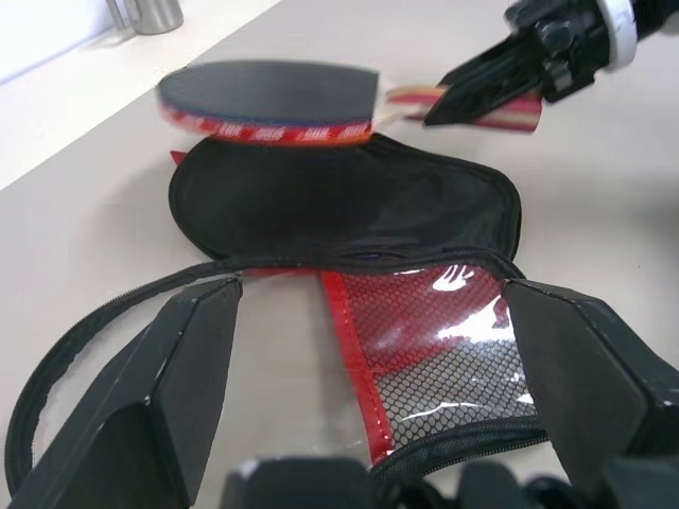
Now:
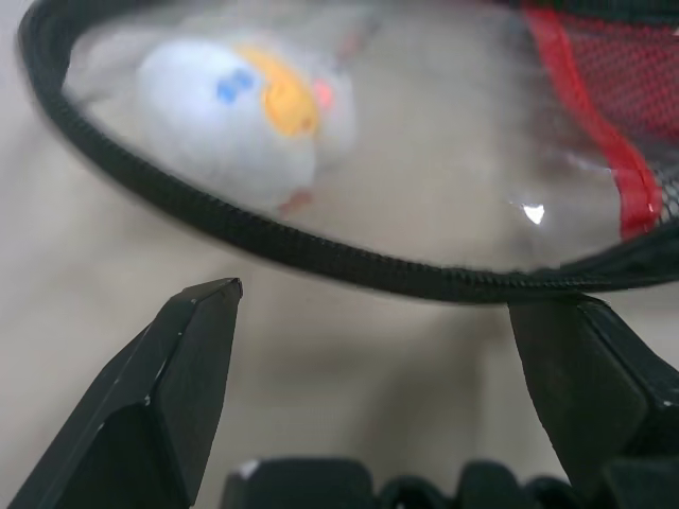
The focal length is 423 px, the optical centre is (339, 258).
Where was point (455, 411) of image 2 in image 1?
out of view
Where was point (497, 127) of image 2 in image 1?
[320, 368]
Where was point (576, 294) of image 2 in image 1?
on the gripper
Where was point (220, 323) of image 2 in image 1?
on the gripper
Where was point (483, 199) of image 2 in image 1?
[313, 432]
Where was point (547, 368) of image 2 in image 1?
on the gripper
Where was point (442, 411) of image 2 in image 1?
out of view
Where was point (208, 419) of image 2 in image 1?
on the gripper
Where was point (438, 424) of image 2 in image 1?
out of view
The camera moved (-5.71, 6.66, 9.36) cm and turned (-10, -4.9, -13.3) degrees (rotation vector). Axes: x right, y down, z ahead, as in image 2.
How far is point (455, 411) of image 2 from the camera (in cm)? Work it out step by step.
Match in image 1: out of view, so can't triangulate
Depth ~ 10.1 cm
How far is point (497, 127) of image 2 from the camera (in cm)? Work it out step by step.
Match in image 1: (320, 368)
Lens distortion: small
Without the rotation = (320, 368) rotated by (10, 4.9, 13.3) degrees = (340, 289)
Shift in y = 289 - 127 = 162 px
Pixels from centre = 289 - 258 = 31 px
Depth = (focal length * move down - pixels from centre * move ahead) / shift = (423 * 6.66 - 31 * 9.36) / 162 = (2817.18 - 290.16) / 162 = 2527.02 / 162 = 15.6 cm
